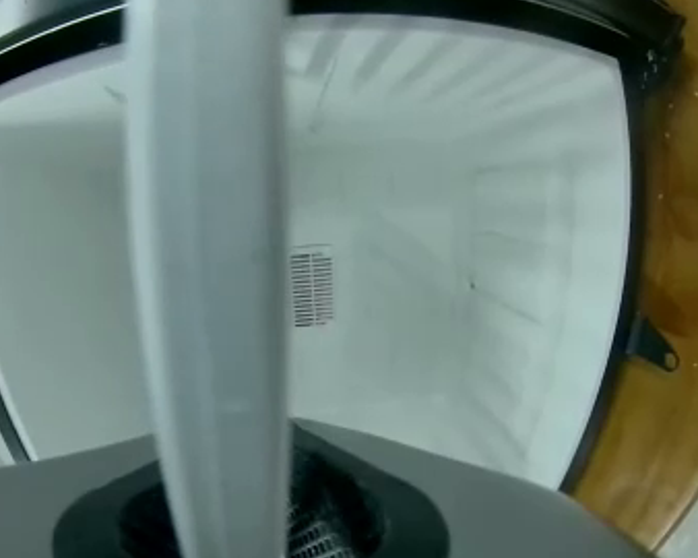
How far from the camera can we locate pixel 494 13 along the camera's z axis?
0.118 m

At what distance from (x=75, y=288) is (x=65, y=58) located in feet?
0.631

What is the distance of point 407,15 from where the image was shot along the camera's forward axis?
0.114 m

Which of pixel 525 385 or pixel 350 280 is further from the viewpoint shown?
pixel 350 280

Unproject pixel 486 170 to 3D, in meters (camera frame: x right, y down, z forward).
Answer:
(0.135, -0.101, 0.294)

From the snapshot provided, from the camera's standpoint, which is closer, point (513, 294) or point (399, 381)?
point (513, 294)

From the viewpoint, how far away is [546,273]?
24.5 centimetres

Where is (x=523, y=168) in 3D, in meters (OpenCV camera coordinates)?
(0.147, -0.087, 0.248)

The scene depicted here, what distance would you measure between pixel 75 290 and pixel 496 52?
0.338 metres

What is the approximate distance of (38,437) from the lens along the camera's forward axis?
0.436 ft

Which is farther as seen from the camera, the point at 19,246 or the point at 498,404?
the point at 498,404

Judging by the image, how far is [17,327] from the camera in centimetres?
12.7

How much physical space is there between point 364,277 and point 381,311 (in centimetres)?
4.4

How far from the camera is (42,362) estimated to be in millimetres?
148

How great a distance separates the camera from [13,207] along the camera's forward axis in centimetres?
12.2

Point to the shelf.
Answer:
(209, 147)

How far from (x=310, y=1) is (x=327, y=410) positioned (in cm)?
39.8

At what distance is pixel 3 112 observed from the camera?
0.085 m
